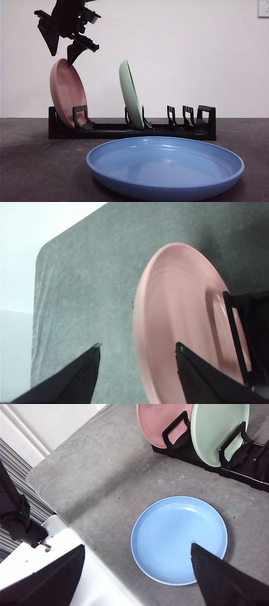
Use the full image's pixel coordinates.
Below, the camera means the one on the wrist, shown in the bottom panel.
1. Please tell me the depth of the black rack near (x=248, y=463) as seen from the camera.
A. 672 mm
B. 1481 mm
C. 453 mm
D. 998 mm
C
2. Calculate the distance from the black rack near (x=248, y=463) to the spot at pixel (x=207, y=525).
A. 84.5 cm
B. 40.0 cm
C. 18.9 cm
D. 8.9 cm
C
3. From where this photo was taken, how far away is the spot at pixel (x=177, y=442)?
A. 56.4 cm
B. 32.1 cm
A
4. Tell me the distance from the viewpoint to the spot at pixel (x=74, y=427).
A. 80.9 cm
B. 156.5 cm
B
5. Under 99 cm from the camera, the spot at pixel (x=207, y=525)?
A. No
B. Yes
B
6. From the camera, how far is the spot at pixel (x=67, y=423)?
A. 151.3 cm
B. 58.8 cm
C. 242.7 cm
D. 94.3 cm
A
